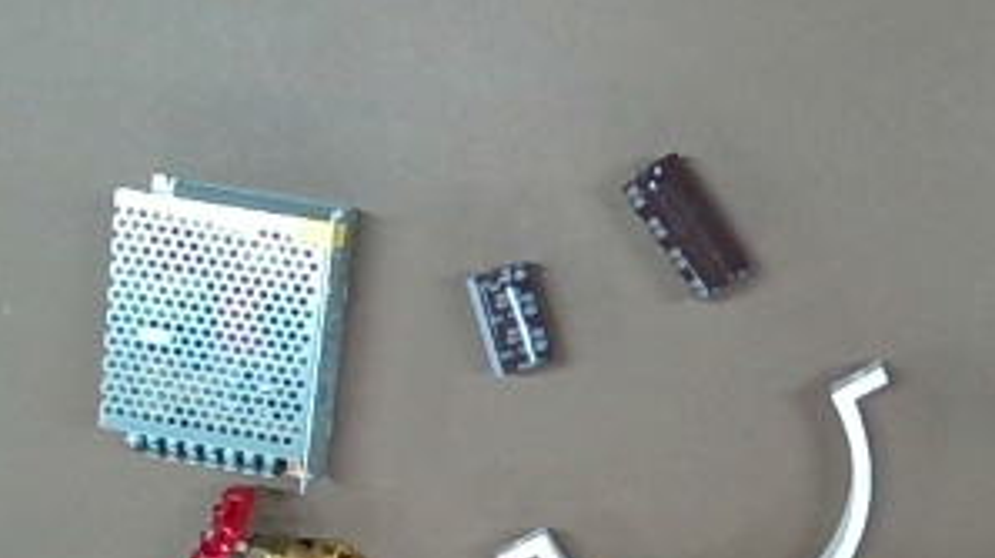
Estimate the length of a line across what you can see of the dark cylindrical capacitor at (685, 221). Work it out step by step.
True size ≈ 6.8 cm
Opposite edges: (647, 164), (733, 291)
Size in the image = √((733 - 647)² + (291 - 164)²) = 153 px
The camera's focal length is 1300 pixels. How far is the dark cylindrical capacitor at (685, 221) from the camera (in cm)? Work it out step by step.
Distance from the camera = focal length · true size / size in the image = 1300 · 6.8 / 153 = 57.8 cm
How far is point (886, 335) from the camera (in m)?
0.597
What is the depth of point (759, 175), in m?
0.586
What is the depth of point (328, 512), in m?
0.630
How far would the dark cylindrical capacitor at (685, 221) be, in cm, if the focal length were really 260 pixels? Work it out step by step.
Distance from the camera = focal length · true size / size in the image = 260 · 6.8 / 153 = 11.6 cm
